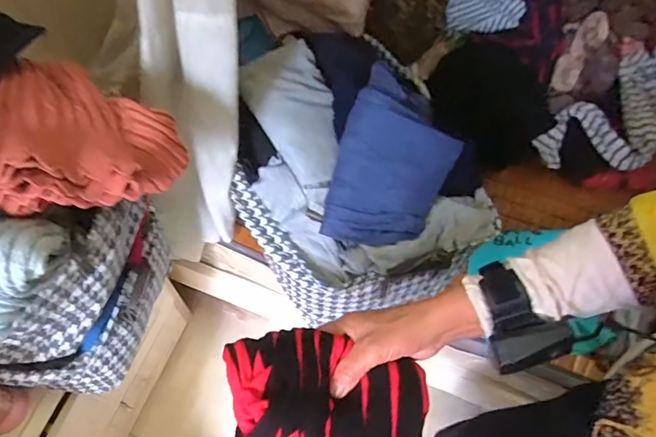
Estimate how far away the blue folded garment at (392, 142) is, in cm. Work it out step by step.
Opposite edges: (420, 94), (343, 245)
True size ≈ 22.8 cm
Apparent size = √((420 - 343)² + (245 - 94)²) = 169 px
Focal length ≈ 500 px
Distance = focal length · true size / apparent size = 500 · 22.8 / 169 = 67.5 cm
